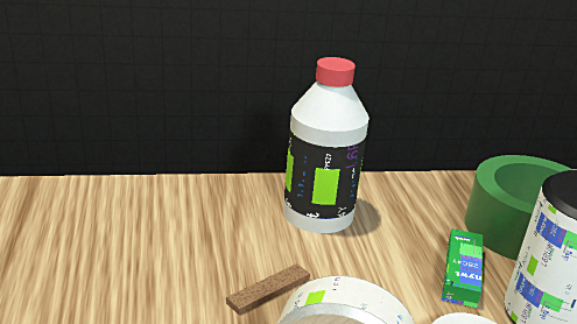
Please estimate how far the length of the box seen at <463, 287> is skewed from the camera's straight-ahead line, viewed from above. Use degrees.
13
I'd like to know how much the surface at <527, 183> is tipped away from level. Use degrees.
90
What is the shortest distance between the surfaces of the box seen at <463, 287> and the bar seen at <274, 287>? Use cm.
10.3
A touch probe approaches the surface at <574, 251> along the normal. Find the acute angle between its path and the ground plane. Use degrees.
0
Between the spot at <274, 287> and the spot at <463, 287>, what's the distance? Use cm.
14.2
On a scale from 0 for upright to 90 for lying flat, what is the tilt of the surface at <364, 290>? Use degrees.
82
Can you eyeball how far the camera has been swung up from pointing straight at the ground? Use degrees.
61
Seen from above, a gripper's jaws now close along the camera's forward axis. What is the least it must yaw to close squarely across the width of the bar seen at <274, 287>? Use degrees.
41
